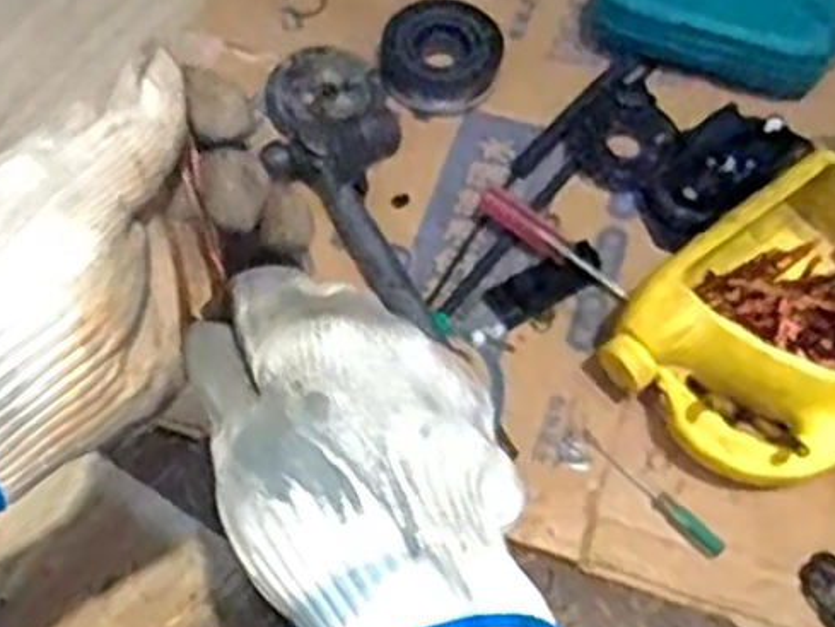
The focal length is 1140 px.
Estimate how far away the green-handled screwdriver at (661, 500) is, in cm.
80.3
